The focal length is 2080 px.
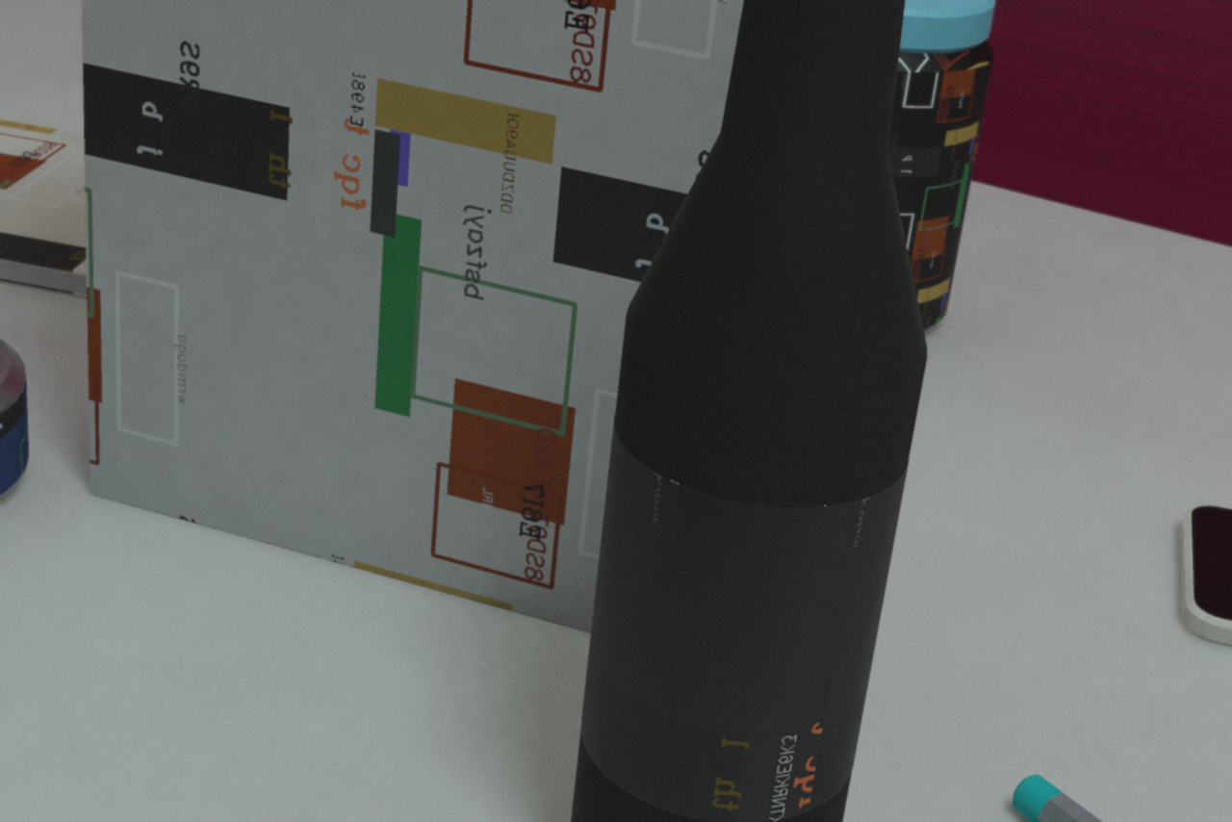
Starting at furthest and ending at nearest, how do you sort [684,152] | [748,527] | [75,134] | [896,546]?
[75,134] > [896,546] > [684,152] > [748,527]

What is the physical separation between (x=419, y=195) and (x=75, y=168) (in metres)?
0.321

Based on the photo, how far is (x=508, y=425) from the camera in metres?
0.544

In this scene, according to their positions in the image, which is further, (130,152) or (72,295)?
(72,295)

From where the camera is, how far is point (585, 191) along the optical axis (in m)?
0.509

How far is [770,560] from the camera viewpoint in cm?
40.1

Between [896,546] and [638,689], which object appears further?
[896,546]

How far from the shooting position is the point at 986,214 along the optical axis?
0.882 meters

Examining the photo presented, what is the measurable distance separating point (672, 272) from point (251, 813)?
17.4 centimetres

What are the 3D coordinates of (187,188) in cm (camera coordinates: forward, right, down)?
(54.8, -11.3, -5.9)

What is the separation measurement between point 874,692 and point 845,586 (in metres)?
0.147

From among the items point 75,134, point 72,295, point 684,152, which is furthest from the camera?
point 75,134

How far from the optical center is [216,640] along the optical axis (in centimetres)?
54.2

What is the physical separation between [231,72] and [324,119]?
1.08 inches

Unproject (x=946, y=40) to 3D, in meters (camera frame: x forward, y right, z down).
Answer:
(0.700, 0.111, -0.124)

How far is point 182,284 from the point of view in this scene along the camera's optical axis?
0.561 metres

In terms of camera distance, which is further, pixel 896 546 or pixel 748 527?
pixel 896 546

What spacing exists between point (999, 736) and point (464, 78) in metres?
0.216

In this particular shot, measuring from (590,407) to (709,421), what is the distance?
14.3cm

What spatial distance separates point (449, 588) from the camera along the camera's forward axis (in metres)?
0.571

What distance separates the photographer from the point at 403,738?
1.679ft

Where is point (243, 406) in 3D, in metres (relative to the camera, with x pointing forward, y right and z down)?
(0.570, -0.102, -0.001)

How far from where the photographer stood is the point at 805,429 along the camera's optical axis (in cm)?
38.9
